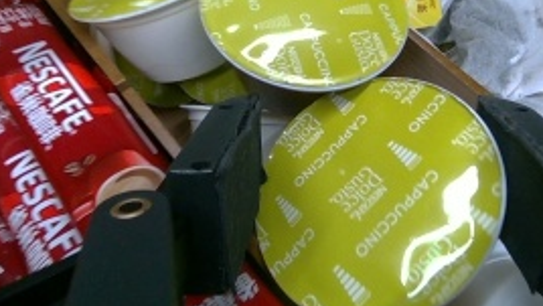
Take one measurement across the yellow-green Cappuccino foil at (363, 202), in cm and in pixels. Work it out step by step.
Real size ≈ 4.4 cm
Endpoints: (262, 202), (503, 202)
Size in pixels = 503 - 262 = 241 px
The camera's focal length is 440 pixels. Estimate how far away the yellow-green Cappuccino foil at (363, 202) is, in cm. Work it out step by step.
Depth = focal length * real size / size in pixels = 440 * 4.4 / 241 = 8.0 cm
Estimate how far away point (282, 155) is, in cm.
9.1
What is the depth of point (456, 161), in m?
0.08
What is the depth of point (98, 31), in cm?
11.7
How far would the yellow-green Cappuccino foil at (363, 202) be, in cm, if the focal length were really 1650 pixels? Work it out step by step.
Depth = focal length * real size / size in pixels = 1650 * 4.4 / 241 = 30.1 cm
